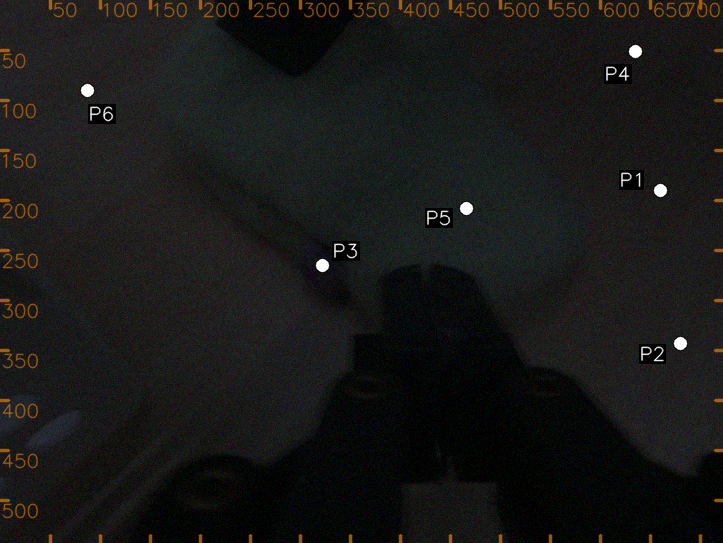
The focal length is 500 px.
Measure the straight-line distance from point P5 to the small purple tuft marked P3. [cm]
Straight line: 3.5 cm.
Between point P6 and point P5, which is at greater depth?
Point P6, I'd say.
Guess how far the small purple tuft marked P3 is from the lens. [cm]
It's roughly 11.4 cm from the lens.
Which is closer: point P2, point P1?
Point P2 is in front.
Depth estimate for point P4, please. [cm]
It's roughly 16.9 cm from the lens.
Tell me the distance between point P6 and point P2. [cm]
It's about 18.7 cm.
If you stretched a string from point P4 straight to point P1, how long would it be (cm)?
About 6.1 cm.
